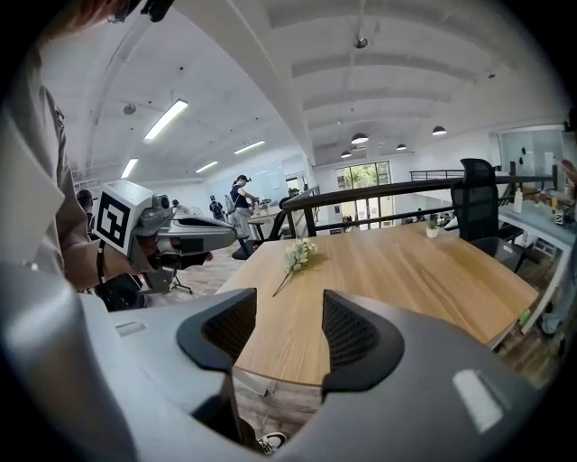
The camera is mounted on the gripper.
what depth is the spot at <253, 314> at
Report lengths in mm. Leave out the unit. 94
Is the distance from the camera to the spot at <183, 257> greater than the distance to the spot at <238, 304>? Reply YES or NO. YES
Camera distance of the spot at <387, 320> (mm)? Leave out the unit. 47
Distance from camera to the spot at <178, 141>: does it exceed 2500mm? Reply YES or NO. YES
In this picture, how far from the camera is the spot at <313, 291> (mm)? Leave out the unit. 443
